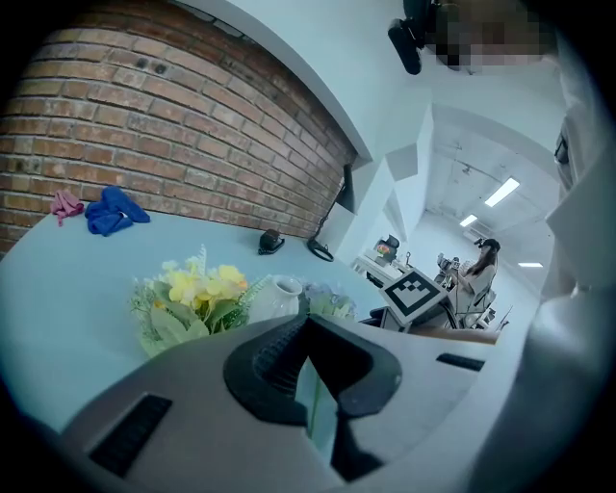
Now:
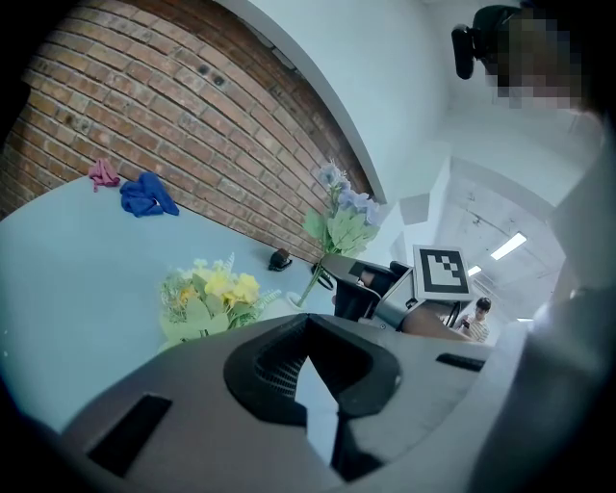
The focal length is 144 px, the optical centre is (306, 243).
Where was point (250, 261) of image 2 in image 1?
[237, 250]
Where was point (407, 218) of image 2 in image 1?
[396, 173]
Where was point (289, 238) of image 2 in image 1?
[276, 217]
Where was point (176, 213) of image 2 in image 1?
[147, 220]
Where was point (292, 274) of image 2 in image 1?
[286, 254]
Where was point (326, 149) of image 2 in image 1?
[296, 112]
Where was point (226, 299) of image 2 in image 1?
[202, 302]
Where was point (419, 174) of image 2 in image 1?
[401, 125]
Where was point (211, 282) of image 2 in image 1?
[179, 286]
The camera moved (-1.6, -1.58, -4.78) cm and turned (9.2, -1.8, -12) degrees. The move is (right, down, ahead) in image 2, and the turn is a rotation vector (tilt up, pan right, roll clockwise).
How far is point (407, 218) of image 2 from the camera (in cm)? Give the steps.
Same point in image 1: (396, 173)
Lens distortion: too large to triangulate
Depth ≈ 103.5 cm
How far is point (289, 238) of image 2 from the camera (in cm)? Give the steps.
Same point in image 1: (276, 217)
Lens distortion: small
With the camera's turn undone = (276, 217) rotated by (-9.2, 1.8, 12) degrees = (285, 235)
Parallax in x = 285 − 289 = -4 px, too small to triangulate
Depth ≈ 79.1 cm
